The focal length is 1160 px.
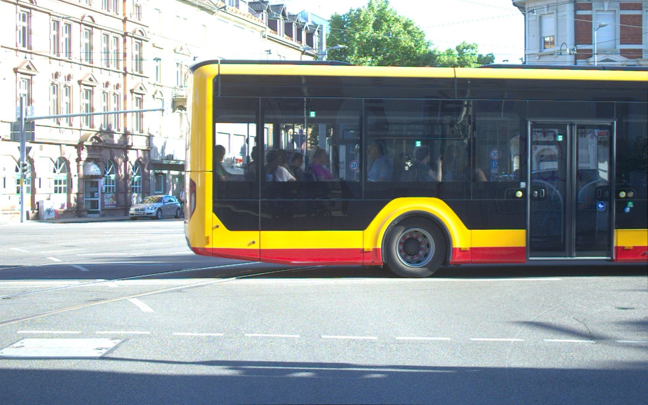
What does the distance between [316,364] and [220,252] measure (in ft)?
25.1

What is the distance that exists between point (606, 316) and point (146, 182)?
210 ft

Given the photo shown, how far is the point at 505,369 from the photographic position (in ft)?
30.6

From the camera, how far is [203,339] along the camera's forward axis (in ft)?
35.0

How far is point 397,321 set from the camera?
1226 cm

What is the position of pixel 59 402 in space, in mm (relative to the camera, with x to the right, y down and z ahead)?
(-1731, 1336, 7637)

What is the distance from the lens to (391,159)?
1933cm

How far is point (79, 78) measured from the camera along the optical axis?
66557 millimetres

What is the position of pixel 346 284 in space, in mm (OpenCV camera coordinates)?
(346, 1216, 16458)

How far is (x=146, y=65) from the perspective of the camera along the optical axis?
75.1 m

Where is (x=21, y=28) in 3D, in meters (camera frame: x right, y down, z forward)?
(-15.68, -8.84, 60.42)

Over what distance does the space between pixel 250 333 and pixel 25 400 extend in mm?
3573

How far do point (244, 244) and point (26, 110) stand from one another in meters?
46.5

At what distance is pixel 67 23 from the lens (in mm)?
65732

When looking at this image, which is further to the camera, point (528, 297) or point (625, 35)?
point (625, 35)

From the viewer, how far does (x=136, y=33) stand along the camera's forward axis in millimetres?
73334

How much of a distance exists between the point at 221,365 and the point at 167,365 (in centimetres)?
42

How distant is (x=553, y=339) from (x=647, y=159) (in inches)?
391

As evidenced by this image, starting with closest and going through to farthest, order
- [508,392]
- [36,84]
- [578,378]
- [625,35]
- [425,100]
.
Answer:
[508,392], [578,378], [425,100], [625,35], [36,84]

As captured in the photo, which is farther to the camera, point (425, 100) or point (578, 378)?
point (425, 100)

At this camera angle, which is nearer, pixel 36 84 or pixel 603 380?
pixel 603 380

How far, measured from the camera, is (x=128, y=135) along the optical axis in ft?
239

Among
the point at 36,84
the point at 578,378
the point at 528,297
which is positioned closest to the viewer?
the point at 578,378
